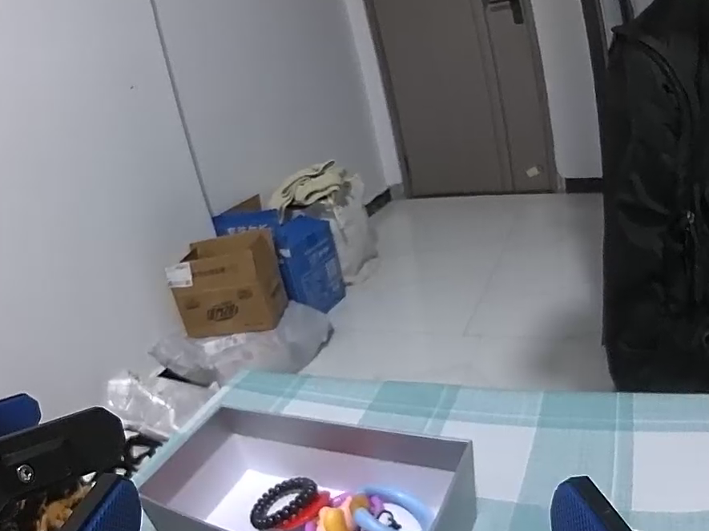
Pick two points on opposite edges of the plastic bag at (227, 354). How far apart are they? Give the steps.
True size ≈ 45.6 cm
Edges: (170, 370), (331, 327)
Apparent size = √((331 - 170)² + (370 - 327)²) = 167 px
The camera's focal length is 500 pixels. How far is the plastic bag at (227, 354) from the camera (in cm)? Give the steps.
Depth = focal length · true size / apparent size = 500 · 45.6 / 167 = 136.5 cm
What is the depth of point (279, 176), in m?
1.786
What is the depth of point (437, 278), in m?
1.659
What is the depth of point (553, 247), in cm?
169.4
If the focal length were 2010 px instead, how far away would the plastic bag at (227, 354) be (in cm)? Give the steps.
Depth = focal length · true size / apparent size = 2010 · 45.6 / 167 = 548.8 cm
